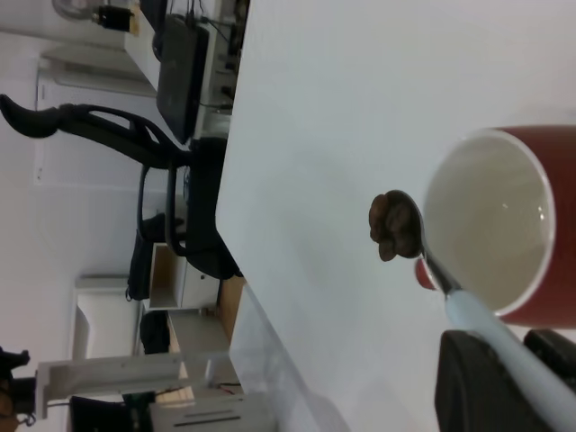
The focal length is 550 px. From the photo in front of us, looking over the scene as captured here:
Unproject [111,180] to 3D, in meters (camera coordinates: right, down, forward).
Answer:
(-0.864, -0.203, 2.763)

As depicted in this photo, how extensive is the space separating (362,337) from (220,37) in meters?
0.845

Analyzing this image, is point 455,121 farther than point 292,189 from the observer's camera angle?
No

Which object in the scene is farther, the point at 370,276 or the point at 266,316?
the point at 266,316

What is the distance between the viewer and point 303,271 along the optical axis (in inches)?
22.11

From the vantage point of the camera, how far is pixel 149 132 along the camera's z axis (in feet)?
6.745

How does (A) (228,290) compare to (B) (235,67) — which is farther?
(A) (228,290)

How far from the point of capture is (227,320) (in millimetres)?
2665

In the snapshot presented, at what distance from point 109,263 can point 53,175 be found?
1.849 feet

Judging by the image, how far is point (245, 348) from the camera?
28.84 inches

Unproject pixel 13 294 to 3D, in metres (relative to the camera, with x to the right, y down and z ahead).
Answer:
(-1.377, 0.379, 2.829)

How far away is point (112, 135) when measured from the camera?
1941mm

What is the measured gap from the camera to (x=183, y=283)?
267.3cm

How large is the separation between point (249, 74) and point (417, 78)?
1.160 ft

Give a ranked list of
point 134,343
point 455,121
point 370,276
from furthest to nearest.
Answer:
point 134,343, point 370,276, point 455,121

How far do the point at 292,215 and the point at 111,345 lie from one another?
2706 millimetres

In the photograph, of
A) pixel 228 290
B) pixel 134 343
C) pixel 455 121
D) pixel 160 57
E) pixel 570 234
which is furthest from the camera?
pixel 134 343

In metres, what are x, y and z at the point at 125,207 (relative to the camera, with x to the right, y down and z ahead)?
(-0.819, -0.069, 2.857)

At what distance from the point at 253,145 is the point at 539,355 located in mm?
598

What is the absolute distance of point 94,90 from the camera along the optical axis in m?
2.579

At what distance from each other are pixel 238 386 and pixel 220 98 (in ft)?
2.183

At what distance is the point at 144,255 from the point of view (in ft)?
8.462

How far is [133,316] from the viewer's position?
300.7cm
